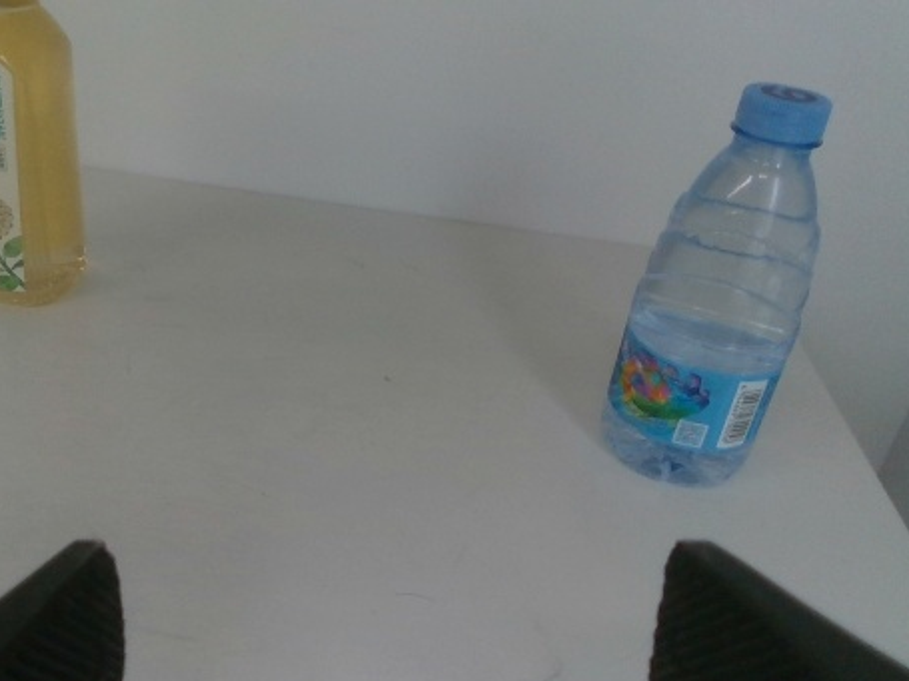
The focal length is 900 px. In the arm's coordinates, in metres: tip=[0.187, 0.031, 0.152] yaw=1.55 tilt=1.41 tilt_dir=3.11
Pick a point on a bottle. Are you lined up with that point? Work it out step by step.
Bottle: at (722, 290)
Where the gripper would land if lowered vertically: below the image
Gap right in the image ≈ 0.144 m
Gap up in the image ≈ 0.235 m
Image right, in the arm's axes = (cos(yaw), sin(yaw)) = (cos(1.55), sin(1.55)) = (0.021, 1.000)
Image up, in the arm's axes = (-sin(yaw), cos(yaw)) = (-1.000, 0.021)
Move = gap right * image right + gap up * image up = 0.144 * (0.021, 1.000) + 0.235 * (-1.000, 0.021) = (-0.232, 0.149) m
New position = tip + move = (0.187, 0.031) + (-0.232, 0.149) = (-0.045, 0.180) m
Distance to move = sqrt((-0.232)^2 + 0.149^2) = 0.276 m
Lined up (within 0.02 m)? 0.276 >= 0.02, so no
